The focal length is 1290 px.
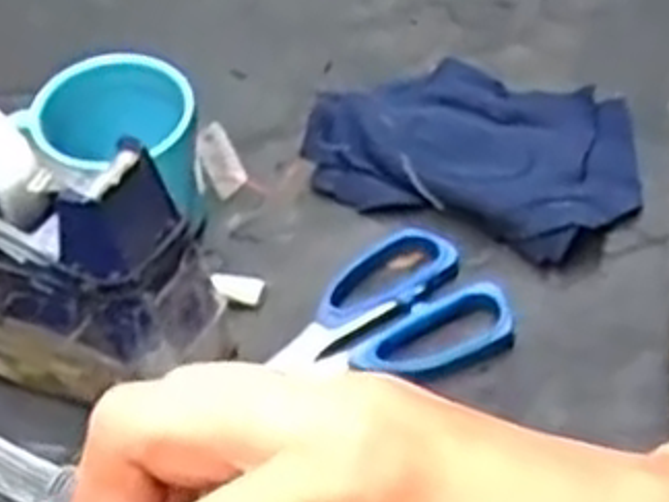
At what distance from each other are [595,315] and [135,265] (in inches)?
8.30

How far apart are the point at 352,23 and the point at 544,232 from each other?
23.1 centimetres

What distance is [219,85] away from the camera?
29.60 inches

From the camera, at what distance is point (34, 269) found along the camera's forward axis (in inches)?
21.79

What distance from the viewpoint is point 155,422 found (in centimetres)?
24.7

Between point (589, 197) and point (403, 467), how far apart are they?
16.86 inches

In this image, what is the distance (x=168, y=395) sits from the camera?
25.2cm

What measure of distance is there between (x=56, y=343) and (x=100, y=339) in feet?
0.09

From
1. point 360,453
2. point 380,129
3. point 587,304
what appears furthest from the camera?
point 380,129

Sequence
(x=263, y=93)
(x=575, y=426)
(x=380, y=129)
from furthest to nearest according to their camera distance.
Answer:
(x=263, y=93)
(x=380, y=129)
(x=575, y=426)

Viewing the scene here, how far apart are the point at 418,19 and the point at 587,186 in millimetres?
203

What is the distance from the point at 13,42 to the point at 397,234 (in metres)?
0.33

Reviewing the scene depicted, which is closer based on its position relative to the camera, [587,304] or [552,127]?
[587,304]

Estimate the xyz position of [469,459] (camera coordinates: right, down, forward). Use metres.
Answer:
(0.024, 0.037, 0.232)

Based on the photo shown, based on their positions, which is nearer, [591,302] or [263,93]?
[591,302]

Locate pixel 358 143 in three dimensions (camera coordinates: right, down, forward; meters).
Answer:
(0.012, -0.056, 0.671)

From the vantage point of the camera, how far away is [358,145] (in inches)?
26.43

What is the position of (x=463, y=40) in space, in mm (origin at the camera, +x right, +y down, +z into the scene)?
(77, -127, 769)

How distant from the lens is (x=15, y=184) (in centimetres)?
57.3

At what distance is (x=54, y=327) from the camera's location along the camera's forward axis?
1.881 feet

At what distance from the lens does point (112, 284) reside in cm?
53.9

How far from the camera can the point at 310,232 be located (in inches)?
26.29

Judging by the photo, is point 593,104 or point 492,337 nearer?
point 492,337
